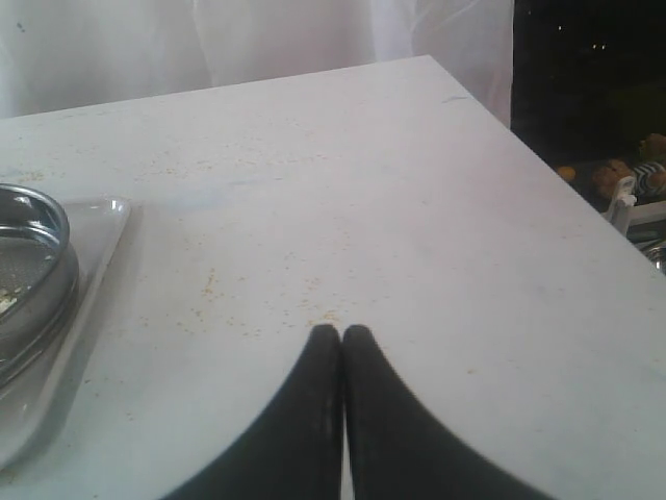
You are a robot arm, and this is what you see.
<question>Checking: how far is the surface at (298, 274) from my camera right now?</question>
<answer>Close to 37.4 cm.</answer>
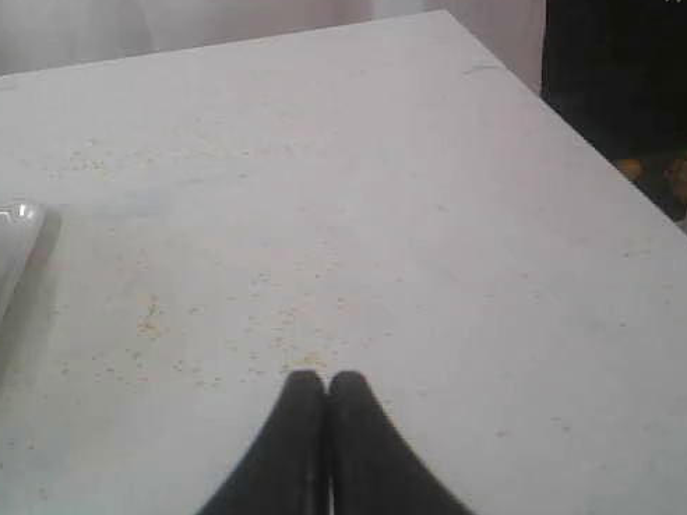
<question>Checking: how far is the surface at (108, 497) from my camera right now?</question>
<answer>Close to 28.6 cm.</answer>
